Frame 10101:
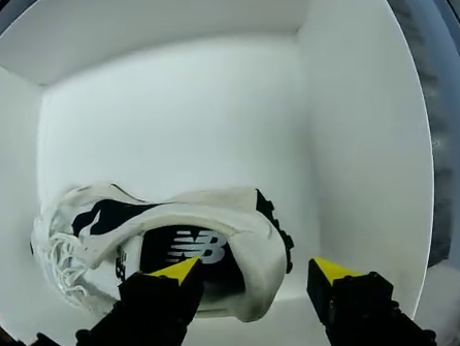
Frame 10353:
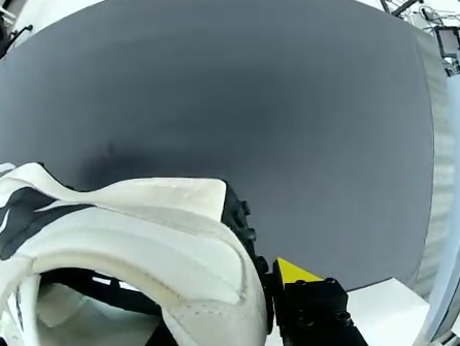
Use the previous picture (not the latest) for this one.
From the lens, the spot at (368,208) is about 115 mm away.
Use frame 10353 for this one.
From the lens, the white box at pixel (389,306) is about 275 mm away.
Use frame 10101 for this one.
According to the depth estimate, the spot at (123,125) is 214 mm from the camera.
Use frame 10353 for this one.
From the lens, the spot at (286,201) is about 359 mm away.
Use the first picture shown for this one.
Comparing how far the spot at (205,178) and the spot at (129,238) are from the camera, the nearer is the spot at (129,238).
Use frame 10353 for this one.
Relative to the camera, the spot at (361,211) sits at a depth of 362 mm.
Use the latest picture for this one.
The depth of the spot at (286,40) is 339 mm.
